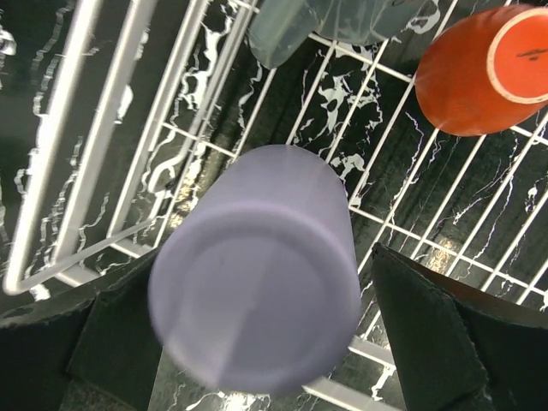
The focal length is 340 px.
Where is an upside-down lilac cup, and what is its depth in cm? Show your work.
Position in the image: (257, 291)
Edges: (148, 285), (355, 259)
Size in pixels = sqrt((355 - 148)^2 + (285 - 259)^2) = 209 px
Physical size ≈ 5.8 cm
Distance = focal length * physical size / size in pixels = 340 * 5.8 / 209 = 9.4 cm
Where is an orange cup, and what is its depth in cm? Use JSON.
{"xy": [475, 68], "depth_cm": 14.9}
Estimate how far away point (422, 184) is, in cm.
25.3
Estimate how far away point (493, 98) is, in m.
0.15
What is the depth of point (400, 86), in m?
0.24
